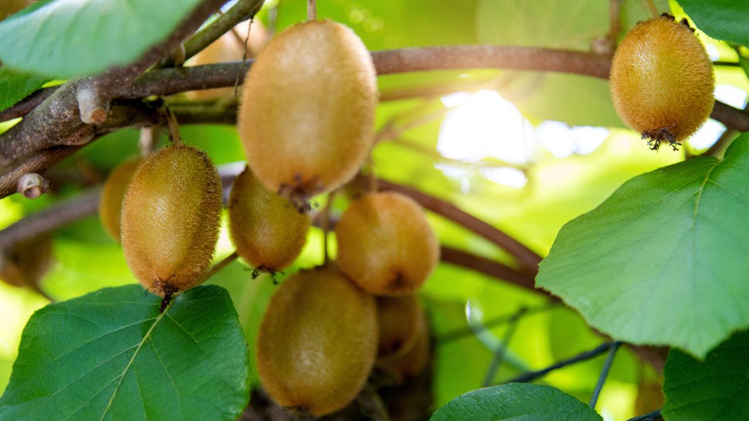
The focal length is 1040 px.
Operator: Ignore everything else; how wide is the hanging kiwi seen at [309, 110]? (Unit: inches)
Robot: 1.9
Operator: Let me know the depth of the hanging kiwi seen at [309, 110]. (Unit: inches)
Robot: 14.4
